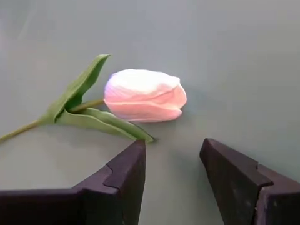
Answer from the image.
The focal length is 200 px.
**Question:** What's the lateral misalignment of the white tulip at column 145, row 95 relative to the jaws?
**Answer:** 1.8 centimeters left.

